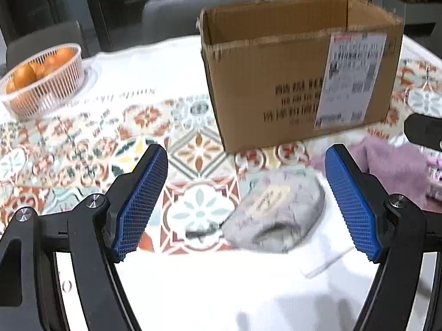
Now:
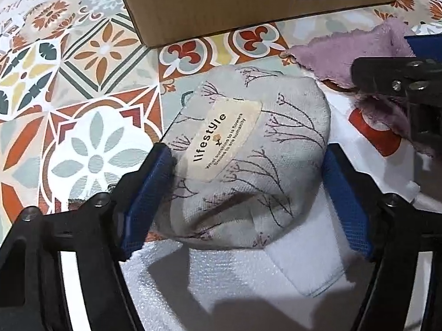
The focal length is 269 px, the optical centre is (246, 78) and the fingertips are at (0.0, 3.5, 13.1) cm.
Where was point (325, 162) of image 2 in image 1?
[318, 213]
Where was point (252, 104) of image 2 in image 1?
[286, 187]
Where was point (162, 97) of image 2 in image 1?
[238, 182]
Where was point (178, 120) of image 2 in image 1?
[249, 194]
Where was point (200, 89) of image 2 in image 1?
[261, 181]
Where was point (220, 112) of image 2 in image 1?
[270, 190]
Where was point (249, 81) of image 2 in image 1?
[286, 177]
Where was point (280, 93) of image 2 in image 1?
[299, 184]
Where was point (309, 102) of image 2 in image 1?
[312, 188]
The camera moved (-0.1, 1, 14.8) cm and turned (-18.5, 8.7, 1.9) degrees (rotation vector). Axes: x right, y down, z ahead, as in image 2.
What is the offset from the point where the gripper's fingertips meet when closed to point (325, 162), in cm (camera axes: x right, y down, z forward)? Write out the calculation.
In image 1: (318, 213)
Lens distortion: too large to triangulate
Depth by eye: about 11.2 cm
Right of the camera: about 3.5 cm
Down from the camera: about 3.8 cm
From the fingertips = (right, down, depth) - fingertips = (3.5, 3.8, 11.2) - (0.0, 3.5, 13.1) = (3.5, 0.3, -1.9) cm
Is that point where the fingertips would close? maybe
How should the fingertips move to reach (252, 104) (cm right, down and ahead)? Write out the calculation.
In image 1: (286, 187)
Lens distortion: too large to triangulate
Depth by eye: about 12.1 cm
Right of the camera = (x - centre x) * depth / focal length = (252 - 246) * 12.1 / 269 = 0.3 cm
Down from the camera = (y - centre y) * depth / focal length = (104 - 78) * 12.1 / 269 = 1.2 cm
From the fingertips = (right, down, depth) - fingertips = (0.3, 1.2, 12.1) - (0.0, 3.5, 13.1) = (0.3, -2.3, -1.0) cm
Is that point where the fingertips would close? no
